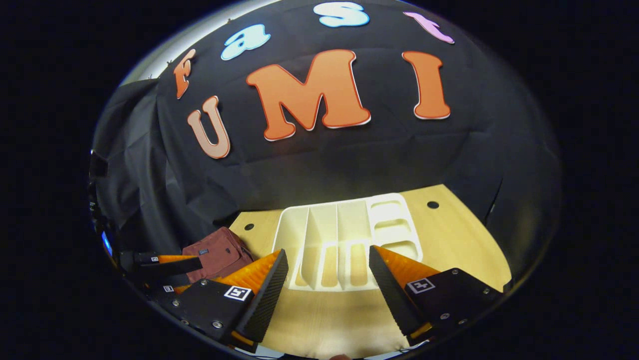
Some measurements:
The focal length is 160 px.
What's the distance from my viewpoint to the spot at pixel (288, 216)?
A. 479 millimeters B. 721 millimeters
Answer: A
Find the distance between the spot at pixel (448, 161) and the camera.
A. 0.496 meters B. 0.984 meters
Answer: A
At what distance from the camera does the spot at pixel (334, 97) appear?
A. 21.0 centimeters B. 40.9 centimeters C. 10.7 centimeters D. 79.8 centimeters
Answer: B
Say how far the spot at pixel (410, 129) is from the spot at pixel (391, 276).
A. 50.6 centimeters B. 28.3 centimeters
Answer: A
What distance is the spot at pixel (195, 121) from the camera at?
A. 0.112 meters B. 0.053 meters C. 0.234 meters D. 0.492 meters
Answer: D
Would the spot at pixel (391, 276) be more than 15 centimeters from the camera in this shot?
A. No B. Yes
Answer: A
